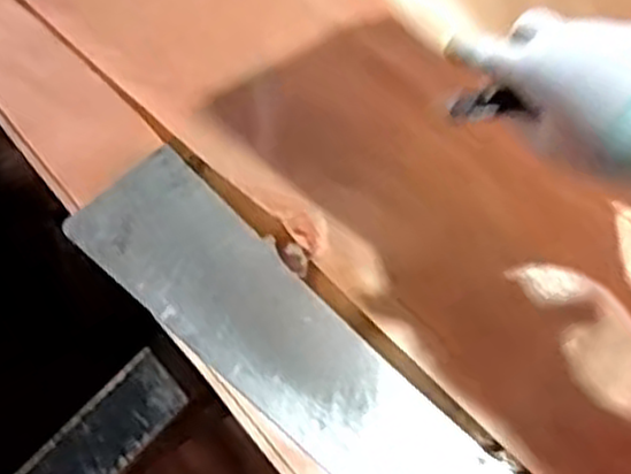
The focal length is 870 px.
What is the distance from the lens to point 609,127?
45.3cm

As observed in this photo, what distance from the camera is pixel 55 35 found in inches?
29.31

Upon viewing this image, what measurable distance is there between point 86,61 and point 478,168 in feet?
1.092

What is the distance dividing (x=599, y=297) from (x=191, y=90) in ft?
1.175

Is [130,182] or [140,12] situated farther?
[140,12]

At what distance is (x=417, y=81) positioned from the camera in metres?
0.710

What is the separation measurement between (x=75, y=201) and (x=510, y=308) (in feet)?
1.101

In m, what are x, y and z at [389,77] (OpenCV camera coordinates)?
(0.060, -0.129, 0.718)

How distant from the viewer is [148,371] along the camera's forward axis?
627 mm

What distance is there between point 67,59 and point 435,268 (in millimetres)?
351

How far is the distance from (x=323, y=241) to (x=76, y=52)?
0.275m

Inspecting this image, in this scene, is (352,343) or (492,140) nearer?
(352,343)

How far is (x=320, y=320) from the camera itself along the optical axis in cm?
62.4

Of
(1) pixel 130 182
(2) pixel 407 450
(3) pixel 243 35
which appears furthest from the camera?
(3) pixel 243 35

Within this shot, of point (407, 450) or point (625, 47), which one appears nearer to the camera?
point (625, 47)

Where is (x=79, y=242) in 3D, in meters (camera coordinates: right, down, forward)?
(-0.176, 0.004, 0.652)

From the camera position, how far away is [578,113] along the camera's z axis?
0.463m

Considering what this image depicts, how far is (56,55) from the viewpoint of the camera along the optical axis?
73.3 centimetres

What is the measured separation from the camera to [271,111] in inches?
28.14

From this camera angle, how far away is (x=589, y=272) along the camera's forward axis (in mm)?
643

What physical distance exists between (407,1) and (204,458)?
0.648 m

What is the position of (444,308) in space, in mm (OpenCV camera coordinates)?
(92, 51, 621)

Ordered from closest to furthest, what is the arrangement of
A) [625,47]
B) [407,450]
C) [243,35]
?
1. [625,47]
2. [407,450]
3. [243,35]
